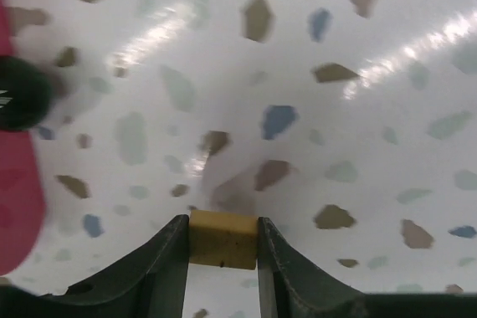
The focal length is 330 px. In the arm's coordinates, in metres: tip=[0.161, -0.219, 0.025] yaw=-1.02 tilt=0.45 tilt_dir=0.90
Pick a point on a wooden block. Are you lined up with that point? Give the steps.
Wooden block: at (223, 238)
Spot straight below the gripper: (223, 223)
Offset right in the picture ≈ 0.002 m
Offset up in the picture ≈ 0.000 m
Picture right, in the arm's axes = (cos(yaw), sin(yaw)) = (cos(-1.02), sin(-1.02)) = (0.523, -0.852)
Picture up, in the arm's axes = (-sin(yaw), cos(yaw)) = (0.852, 0.523)
Move = offset right · picture right + offset up · picture up = 0.002 · (0.523, -0.852) + 0.000 · (0.852, 0.523) = (0.001, -0.002) m
Target = tip + move = (0.161, -0.219) + (0.001, -0.002) = (0.162, -0.221) m
Distance to move = √(0.001² + (-0.002)²) = 0.002 m
Lined up (within 0.02 m)? 0.002 < 0.02, so yes
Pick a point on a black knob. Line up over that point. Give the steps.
Black knob: at (10, 93)
Spot straight below the gripper: (223, 223)
Offset right in the picture ≈ -0.079 m
Offset up in the picture ≈ 0.058 m
Picture right, in the arm's axes = (cos(yaw), sin(yaw)) = (cos(-1.02), sin(-1.02)) = (0.523, -0.852)
Picture up, in the arm's axes = (-sin(yaw), cos(yaw)) = (0.852, 0.523)
Move = offset right · picture right + offset up · picture up = -0.079 · (0.523, -0.852) + 0.058 · (0.852, 0.523) = (0.008, 0.098) m
Target = tip + move = (0.161, -0.219) + (0.008, 0.098) = (0.169, -0.121) m
Distance to move = √(0.008² + 0.098²) = 0.098 m
Lined up already (within 0.02 m)? 0.098 ≥ 0.02, so no
